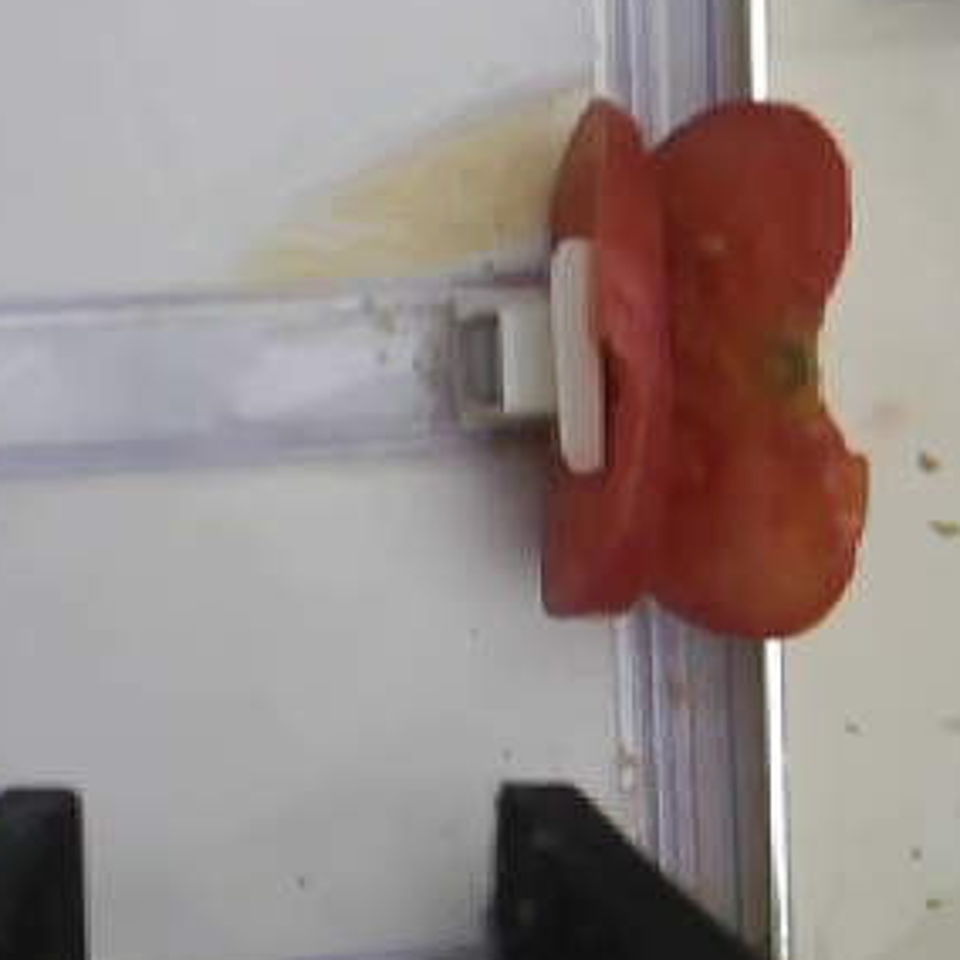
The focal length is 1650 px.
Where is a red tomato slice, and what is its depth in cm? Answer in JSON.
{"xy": [762, 535], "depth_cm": 28.5}
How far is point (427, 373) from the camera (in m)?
0.333
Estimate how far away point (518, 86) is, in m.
0.329
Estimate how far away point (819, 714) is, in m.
0.344
